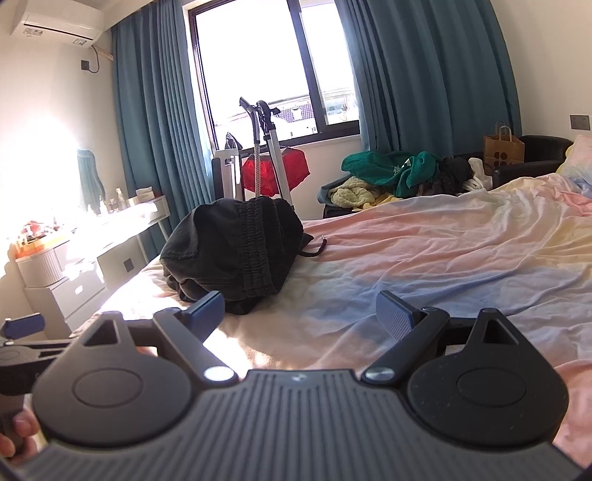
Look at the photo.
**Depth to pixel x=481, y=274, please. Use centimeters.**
Its depth is about 39 cm.

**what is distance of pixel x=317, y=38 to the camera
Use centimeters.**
168 cm, roughly.

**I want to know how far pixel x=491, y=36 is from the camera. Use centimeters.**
About 130 cm.

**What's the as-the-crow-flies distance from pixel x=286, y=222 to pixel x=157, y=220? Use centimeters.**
Roughly 154 cm.

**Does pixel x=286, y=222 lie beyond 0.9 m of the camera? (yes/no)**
no

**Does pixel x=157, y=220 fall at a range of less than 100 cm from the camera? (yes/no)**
no

